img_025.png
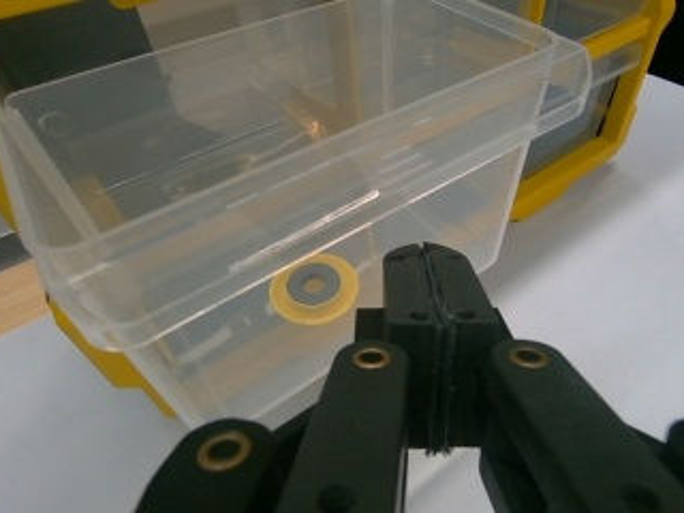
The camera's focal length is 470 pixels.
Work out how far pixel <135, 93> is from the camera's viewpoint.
Roughly 15.5 centimetres.
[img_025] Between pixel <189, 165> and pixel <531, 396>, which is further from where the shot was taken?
Pixel <189, 165>.
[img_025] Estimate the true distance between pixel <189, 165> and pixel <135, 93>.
Roughly 3.3 centimetres.
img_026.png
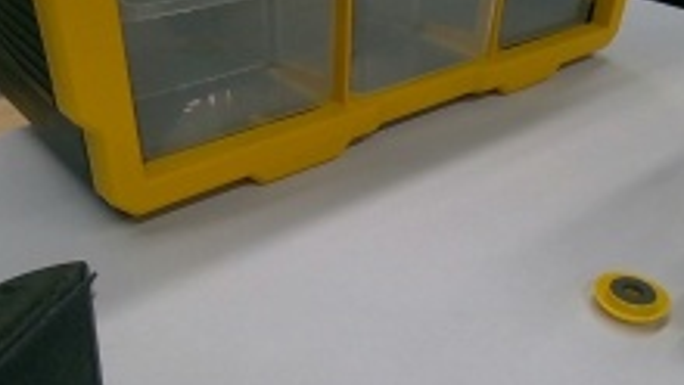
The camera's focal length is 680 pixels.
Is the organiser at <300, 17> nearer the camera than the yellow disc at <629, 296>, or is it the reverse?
The yellow disc.
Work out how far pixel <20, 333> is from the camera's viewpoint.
Roughly 6.9 centimetres.
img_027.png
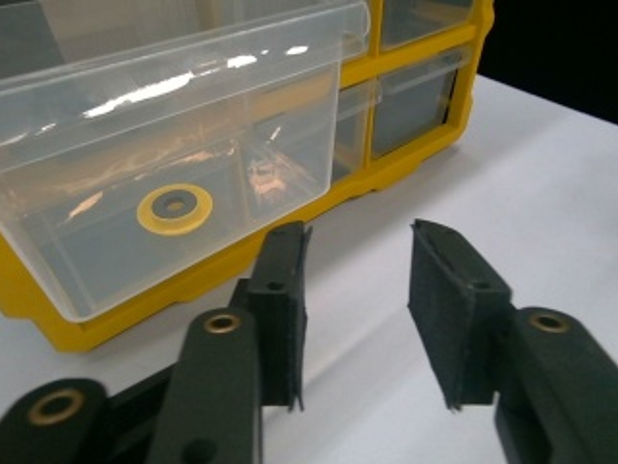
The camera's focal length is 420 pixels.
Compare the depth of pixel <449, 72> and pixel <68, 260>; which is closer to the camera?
Pixel <68, 260>.
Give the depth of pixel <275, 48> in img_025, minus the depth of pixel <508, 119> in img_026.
-24.1 centimetres.
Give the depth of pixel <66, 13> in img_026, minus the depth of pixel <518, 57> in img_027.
-42.8 centimetres.
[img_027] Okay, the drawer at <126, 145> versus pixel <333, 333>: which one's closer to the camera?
The drawer at <126, 145>.
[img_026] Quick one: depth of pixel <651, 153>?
Roughly 38.2 centimetres.
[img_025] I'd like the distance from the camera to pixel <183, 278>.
Roughly 8.2 centimetres.
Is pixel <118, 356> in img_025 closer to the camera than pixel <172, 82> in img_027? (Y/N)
N.
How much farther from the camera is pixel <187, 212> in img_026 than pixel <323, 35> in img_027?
18.7 centimetres.
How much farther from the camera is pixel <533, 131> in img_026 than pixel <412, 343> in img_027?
13.8 centimetres.
